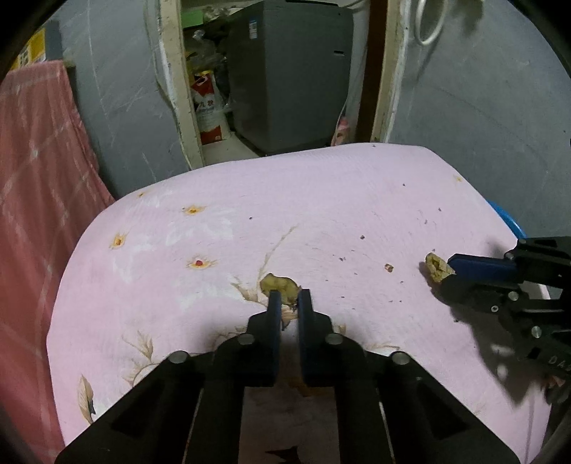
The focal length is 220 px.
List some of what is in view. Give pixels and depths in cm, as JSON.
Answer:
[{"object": "grey appliance", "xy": [288, 78], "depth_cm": 76.2}, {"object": "pink flowered cloth", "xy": [321, 199], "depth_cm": 14.3}, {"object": "white-red sack", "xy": [210, 114], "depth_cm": 117.3}]

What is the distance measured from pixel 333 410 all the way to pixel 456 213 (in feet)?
0.508

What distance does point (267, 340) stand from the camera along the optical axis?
7.8 cm

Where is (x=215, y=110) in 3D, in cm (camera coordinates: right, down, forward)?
(-46.1, -83.1, 117.7)

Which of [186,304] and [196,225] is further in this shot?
[196,225]

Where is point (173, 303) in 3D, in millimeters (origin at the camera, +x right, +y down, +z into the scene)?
(-56, 31, 96)

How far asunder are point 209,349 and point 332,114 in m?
1.194

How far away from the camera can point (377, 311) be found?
9.2 cm

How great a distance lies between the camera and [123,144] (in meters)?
0.372

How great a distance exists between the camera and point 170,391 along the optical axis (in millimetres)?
49

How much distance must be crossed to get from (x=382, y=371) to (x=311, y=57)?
108.2 centimetres

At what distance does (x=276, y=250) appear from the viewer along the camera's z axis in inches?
4.68

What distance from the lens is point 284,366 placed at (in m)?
0.083

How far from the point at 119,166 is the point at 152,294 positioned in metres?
0.501

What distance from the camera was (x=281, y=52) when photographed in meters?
0.649

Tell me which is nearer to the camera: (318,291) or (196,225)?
(318,291)

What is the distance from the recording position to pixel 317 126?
102.5 centimetres

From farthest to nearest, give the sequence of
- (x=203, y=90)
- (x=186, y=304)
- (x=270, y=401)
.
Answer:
(x=203, y=90), (x=186, y=304), (x=270, y=401)
